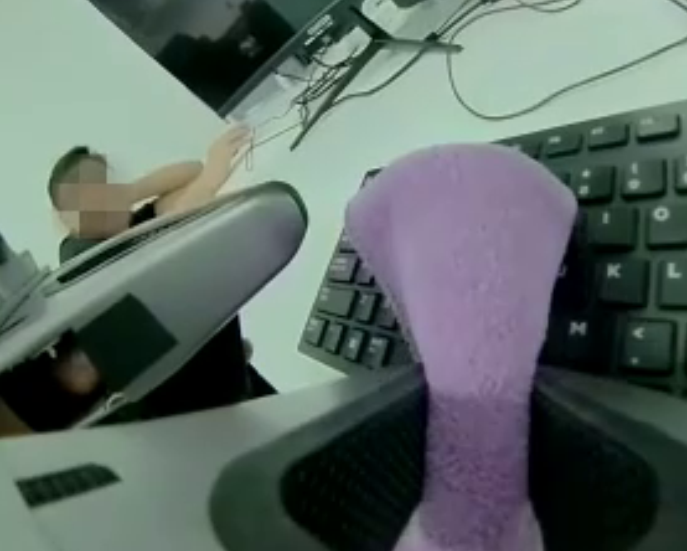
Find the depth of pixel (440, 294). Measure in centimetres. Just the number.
10.7
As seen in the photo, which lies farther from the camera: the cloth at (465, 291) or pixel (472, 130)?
pixel (472, 130)
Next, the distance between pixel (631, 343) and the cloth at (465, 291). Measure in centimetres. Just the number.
5.3
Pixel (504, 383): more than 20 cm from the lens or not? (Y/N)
N.
